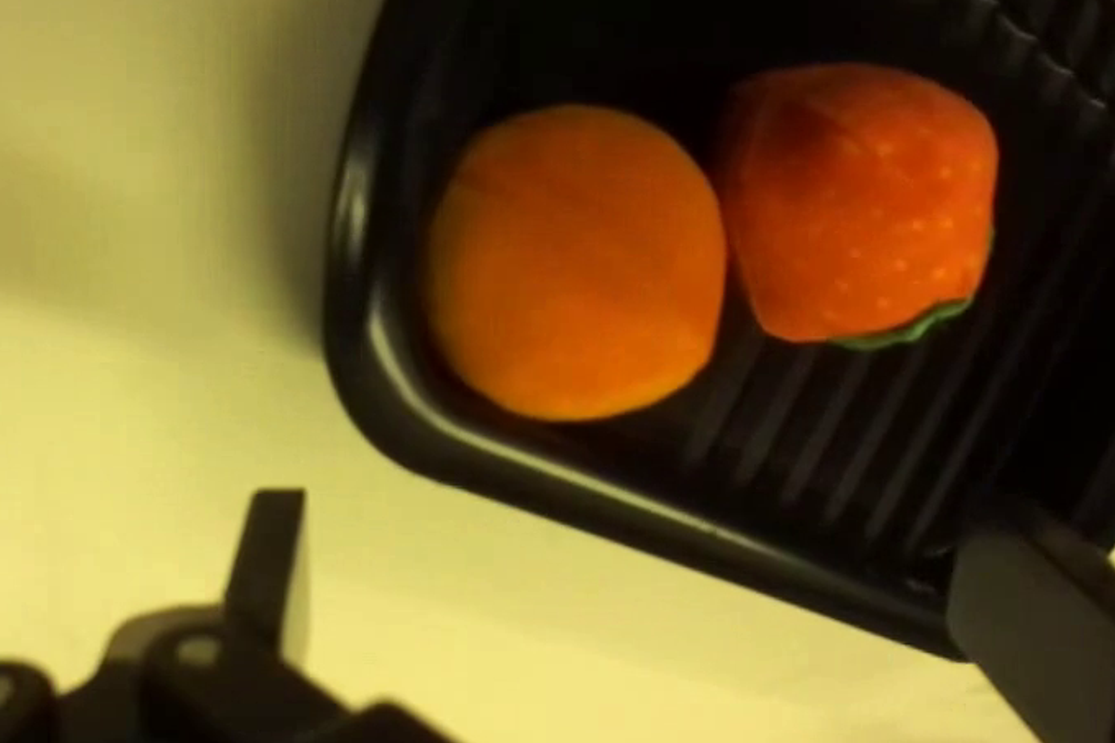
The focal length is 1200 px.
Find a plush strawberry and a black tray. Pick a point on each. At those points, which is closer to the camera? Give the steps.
Plush strawberry: pixel (864, 202), depth ≈ 20.8 cm
Black tray: pixel (914, 442), depth ≈ 30.2 cm
Compare the depths: 20.8 < 30.2
Answer: plush strawberry
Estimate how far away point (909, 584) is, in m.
0.284
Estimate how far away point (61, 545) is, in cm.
21.1
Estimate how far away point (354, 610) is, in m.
0.245
